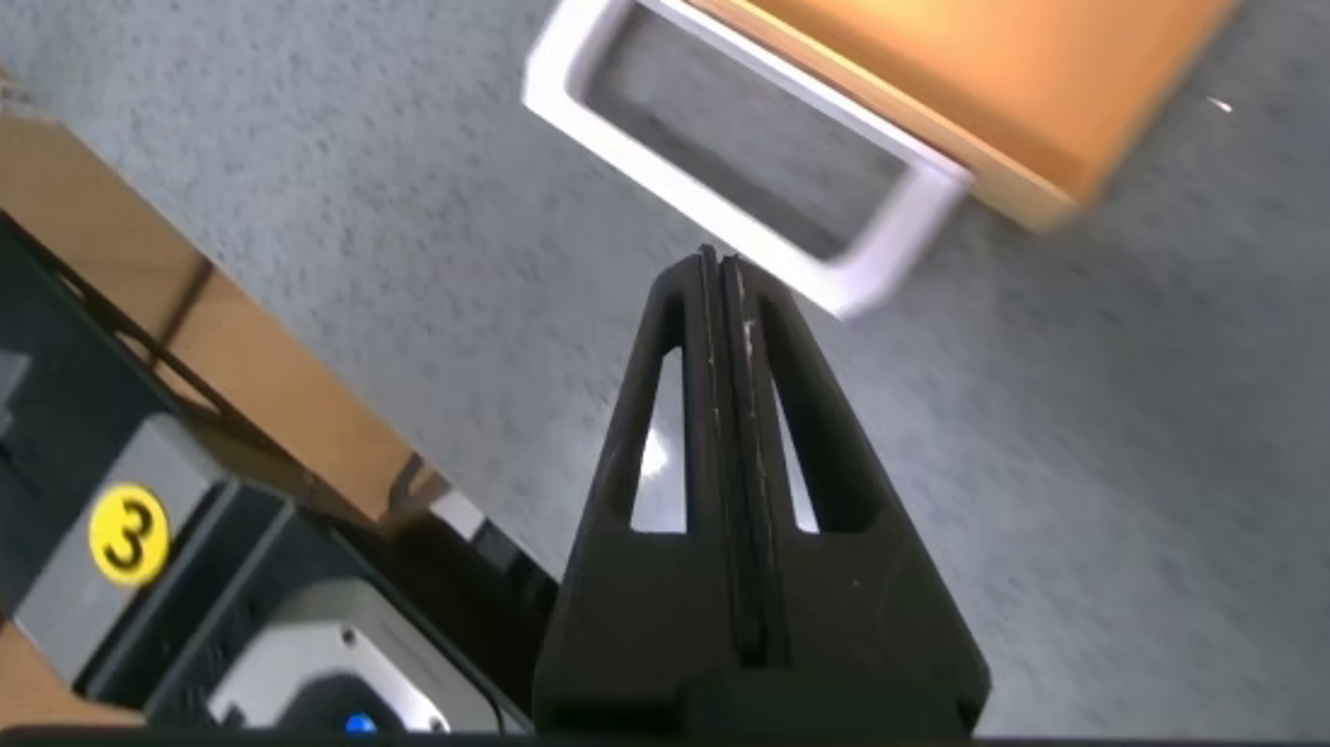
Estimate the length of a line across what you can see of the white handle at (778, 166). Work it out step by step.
Actual size ≈ 14.7 cm
Endpoints: (548, 25), (919, 253)
Size in pixels = sqrt((919 - 548)^2 + (253 - 25)^2) = 435 px
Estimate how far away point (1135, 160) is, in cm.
25.0
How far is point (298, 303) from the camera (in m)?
0.345
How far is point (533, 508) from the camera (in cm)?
30.9
